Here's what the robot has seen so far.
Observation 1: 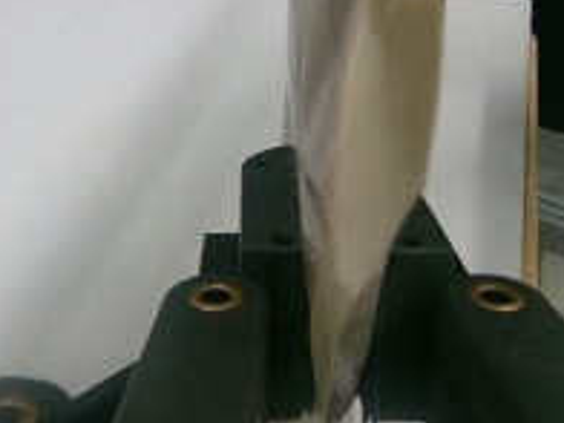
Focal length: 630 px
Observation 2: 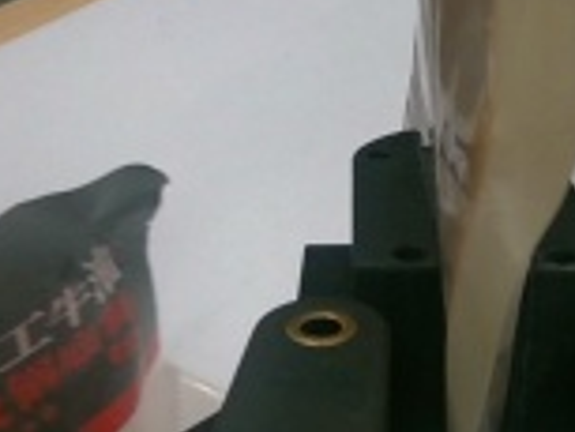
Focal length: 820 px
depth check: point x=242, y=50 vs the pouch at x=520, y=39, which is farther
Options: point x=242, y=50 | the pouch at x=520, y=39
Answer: point x=242, y=50
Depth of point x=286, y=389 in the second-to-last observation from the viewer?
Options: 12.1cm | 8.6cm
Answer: 8.6cm
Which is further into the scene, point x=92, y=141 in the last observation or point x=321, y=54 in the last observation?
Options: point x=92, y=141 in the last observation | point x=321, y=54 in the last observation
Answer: point x=321, y=54 in the last observation
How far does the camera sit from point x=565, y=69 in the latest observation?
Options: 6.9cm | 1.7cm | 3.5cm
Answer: 6.9cm
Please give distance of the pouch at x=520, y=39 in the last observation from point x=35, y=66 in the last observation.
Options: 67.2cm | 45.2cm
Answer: 45.2cm
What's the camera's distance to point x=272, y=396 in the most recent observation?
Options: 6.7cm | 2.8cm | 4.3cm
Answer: 6.7cm
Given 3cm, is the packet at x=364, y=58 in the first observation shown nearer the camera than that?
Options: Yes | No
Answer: No
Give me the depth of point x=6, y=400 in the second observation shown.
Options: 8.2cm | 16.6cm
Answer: 16.6cm
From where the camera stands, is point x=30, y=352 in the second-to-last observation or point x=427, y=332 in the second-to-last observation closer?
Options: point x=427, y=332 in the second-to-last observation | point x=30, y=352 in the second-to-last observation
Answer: point x=427, y=332 in the second-to-last observation
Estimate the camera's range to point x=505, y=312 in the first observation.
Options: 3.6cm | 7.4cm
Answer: 7.4cm
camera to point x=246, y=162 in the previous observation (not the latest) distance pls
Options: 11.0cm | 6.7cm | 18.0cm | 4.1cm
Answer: 11.0cm
